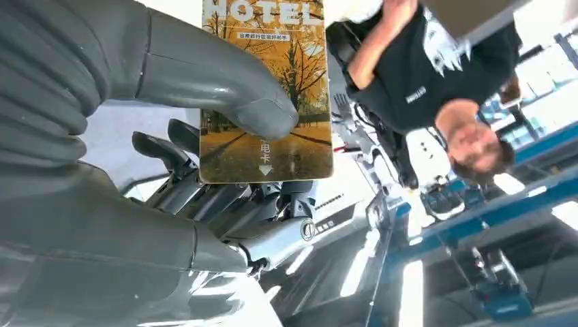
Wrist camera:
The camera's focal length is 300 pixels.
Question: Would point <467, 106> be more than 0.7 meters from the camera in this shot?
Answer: yes

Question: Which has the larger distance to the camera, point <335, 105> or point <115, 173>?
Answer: point <115, 173>

